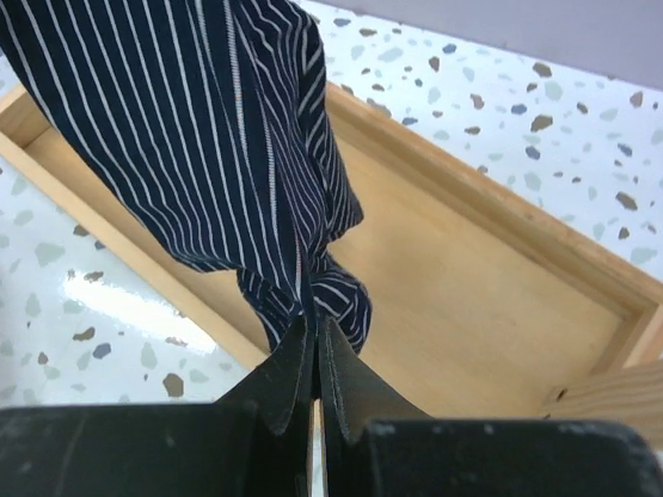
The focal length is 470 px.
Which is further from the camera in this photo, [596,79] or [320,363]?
[596,79]

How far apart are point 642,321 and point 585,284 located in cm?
5.0

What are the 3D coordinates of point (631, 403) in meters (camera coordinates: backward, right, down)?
(-0.237, 0.153, 0.079)

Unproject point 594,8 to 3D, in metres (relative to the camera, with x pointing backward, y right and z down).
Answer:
(-0.438, 0.239, -0.217)

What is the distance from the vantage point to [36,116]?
0.453 metres

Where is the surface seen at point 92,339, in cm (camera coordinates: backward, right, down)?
(-39.1, -20.4, 7.8)

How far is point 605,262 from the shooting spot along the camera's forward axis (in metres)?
0.354

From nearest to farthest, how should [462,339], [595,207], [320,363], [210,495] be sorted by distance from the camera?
[210,495], [320,363], [462,339], [595,207]

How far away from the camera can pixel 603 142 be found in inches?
17.90

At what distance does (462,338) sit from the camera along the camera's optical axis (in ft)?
1.244

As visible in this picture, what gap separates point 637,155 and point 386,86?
0.248m

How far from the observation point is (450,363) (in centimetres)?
37.1

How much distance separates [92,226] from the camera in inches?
14.79

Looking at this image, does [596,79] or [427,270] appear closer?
[427,270]

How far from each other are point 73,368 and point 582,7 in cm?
55.2

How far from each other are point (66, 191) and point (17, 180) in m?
0.112

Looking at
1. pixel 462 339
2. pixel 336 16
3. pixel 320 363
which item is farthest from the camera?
pixel 336 16

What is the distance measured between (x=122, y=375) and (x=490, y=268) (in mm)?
321

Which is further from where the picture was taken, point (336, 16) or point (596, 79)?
point (336, 16)

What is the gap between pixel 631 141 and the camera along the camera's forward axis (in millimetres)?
455

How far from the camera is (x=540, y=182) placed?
0.440m

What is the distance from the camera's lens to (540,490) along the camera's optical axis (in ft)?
0.098

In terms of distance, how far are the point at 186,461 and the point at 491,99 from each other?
50.6 cm
